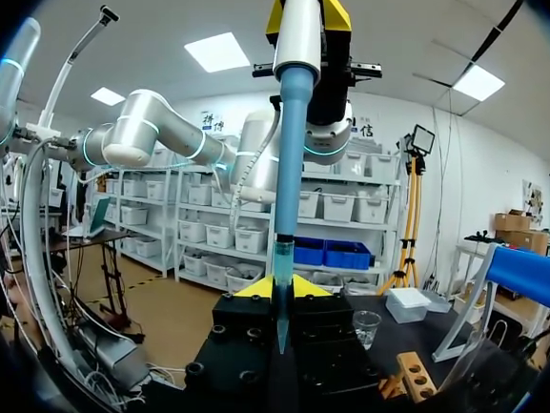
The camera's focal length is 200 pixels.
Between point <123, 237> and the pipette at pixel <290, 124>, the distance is 1.54 metres.
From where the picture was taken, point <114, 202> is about 2.80 metres away.
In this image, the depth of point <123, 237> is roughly 1.13 metres.
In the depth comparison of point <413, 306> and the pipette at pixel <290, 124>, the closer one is the pipette at pixel <290, 124>.
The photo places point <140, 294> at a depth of 1.61 metres.
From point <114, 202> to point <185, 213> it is 1.69 metres.
